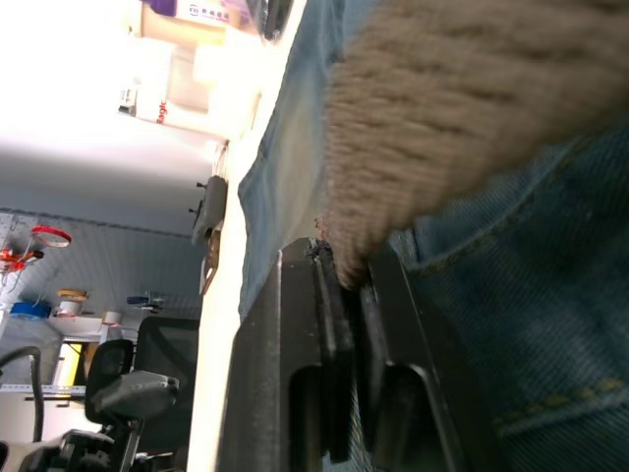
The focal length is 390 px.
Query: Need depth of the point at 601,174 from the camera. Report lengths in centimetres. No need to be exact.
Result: 8
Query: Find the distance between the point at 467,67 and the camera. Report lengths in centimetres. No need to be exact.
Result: 6
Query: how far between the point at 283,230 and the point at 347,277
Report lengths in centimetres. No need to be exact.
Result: 29
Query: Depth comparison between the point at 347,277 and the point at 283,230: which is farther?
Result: point at 283,230
